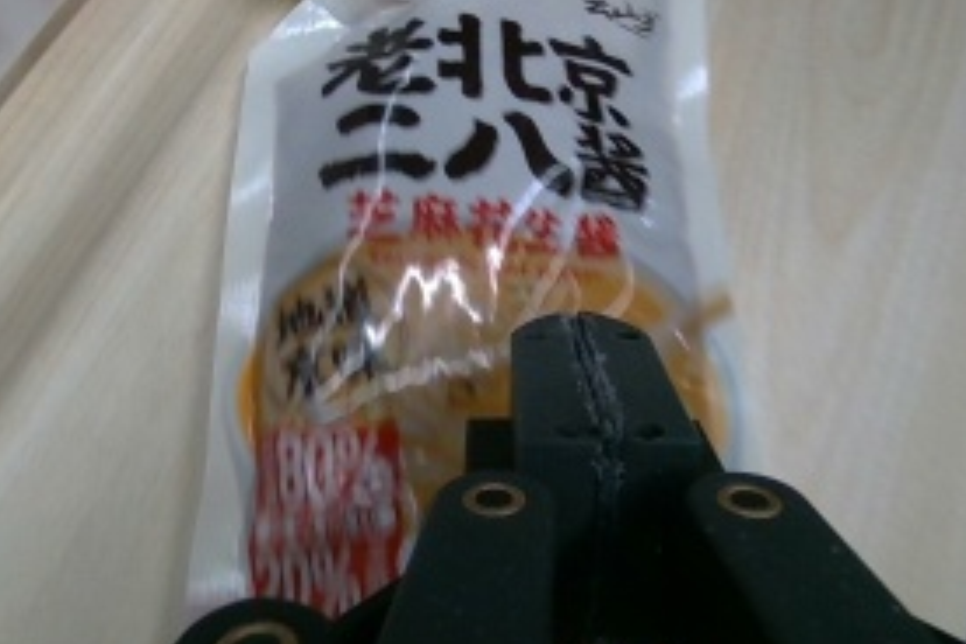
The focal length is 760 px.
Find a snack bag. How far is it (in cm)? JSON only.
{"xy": [474, 176], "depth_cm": 12.1}
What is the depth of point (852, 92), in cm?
17.0
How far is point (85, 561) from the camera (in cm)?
11.2
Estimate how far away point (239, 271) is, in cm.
13.1
